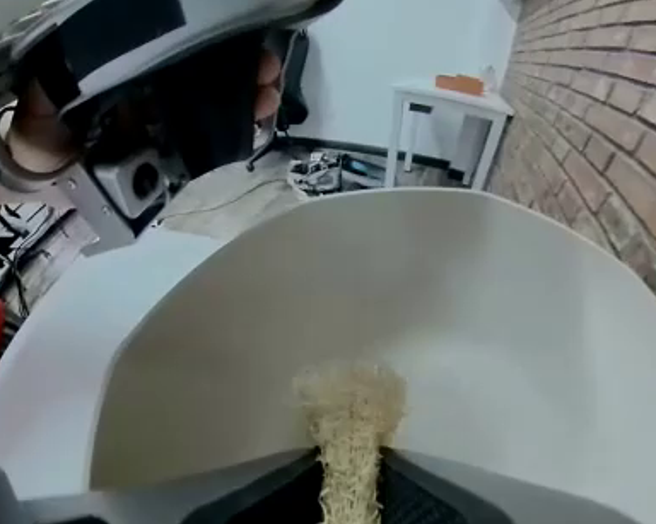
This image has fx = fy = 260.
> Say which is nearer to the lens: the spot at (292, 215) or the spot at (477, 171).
the spot at (292, 215)
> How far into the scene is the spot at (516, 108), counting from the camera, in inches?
39.0 in
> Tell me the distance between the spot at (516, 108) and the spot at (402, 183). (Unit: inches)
41.9 in
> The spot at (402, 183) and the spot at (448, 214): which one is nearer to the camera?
the spot at (448, 214)
